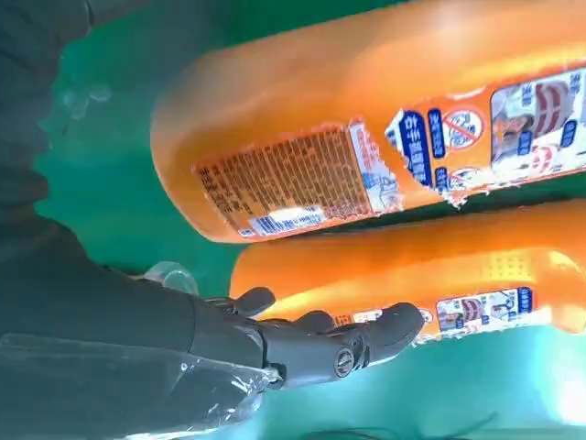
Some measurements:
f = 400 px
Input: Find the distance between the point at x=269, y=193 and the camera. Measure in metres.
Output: around 0.162 metres
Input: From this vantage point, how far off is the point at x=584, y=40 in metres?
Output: around 0.113 metres
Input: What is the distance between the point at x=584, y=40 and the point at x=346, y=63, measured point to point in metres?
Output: around 0.072 metres
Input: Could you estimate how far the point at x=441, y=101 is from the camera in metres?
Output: around 0.128 metres
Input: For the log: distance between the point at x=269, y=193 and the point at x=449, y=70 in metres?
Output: around 0.080 metres
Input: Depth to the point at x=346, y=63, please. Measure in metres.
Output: around 0.132 metres
